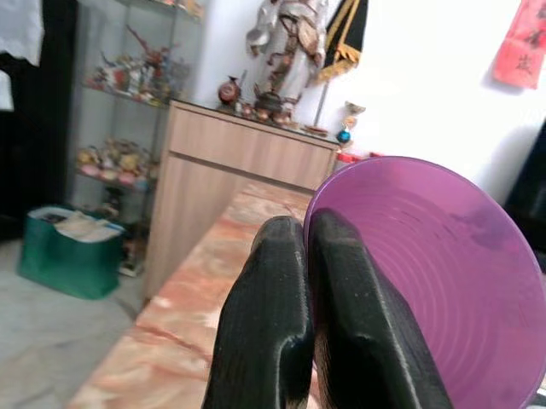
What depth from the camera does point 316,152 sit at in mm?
1073

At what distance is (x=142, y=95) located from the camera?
4.556 feet

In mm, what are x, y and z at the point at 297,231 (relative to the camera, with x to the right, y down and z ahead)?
(5, 6, 81)

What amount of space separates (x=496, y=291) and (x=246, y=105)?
1.072m

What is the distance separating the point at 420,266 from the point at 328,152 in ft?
3.167

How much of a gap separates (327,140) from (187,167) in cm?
46.3

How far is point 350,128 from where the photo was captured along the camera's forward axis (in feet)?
5.059

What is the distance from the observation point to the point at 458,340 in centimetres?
11.1

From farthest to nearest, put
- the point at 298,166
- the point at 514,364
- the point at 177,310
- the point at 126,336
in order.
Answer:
1. the point at 298,166
2. the point at 177,310
3. the point at 126,336
4. the point at 514,364

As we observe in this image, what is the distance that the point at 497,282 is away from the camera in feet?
0.363

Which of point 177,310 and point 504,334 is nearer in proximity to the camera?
point 504,334

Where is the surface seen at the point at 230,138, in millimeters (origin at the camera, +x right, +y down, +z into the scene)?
(-144, -208, 1094)

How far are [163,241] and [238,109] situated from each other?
1.741ft

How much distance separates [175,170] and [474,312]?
3.669 ft

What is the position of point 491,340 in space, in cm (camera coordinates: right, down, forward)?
(6.6, 4.2, 10.4)

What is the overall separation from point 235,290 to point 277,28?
4.525ft

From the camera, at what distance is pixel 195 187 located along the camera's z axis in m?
1.151

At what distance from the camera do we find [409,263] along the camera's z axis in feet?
0.421

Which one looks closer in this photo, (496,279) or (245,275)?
(245,275)

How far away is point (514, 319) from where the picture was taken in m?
0.103

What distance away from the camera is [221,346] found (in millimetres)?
61

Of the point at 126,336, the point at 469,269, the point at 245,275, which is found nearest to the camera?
the point at 245,275

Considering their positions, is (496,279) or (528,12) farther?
(528,12)
